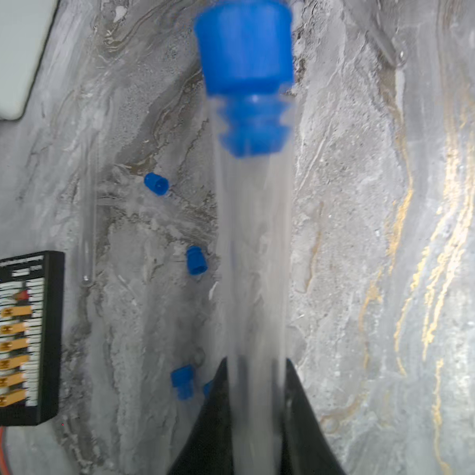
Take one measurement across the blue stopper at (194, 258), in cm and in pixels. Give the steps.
Actual size ≈ 2.3 cm
Endpoints: (190, 247), (200, 274)
Size in pixels = sqrt((200 - 190)^2 + (274 - 247)^2) = 29 px
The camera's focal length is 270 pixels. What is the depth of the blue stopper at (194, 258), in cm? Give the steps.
Depth = focal length * actual size / size in pixels = 270 * 2.3 / 29 = 21.4 cm
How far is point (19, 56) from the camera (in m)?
0.31
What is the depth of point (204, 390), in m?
0.21
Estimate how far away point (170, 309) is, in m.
0.23
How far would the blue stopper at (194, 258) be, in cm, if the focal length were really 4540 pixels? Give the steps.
Depth = focal length * actual size / size in pixels = 4540 * 2.3 / 29 = 360.1 cm
